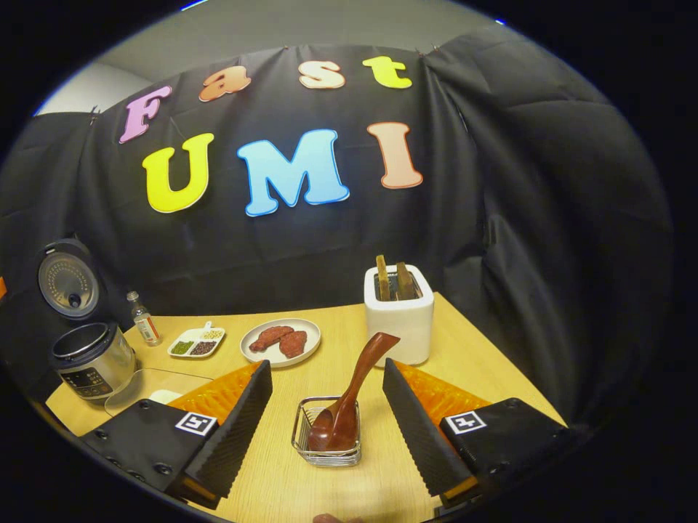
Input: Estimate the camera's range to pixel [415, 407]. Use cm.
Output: About 8.2 centimetres
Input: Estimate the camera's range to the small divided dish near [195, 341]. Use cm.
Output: About 51.9 centimetres
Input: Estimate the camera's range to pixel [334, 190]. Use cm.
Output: About 74.3 centimetres
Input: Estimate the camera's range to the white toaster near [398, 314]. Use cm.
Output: About 38.2 centimetres
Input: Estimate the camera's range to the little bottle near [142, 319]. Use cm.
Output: About 45.5 centimetres
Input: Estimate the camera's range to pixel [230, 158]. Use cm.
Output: About 64.7 centimetres
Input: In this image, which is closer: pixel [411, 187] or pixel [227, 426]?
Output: Pixel [227, 426]
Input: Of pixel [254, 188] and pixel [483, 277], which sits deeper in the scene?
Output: Pixel [483, 277]
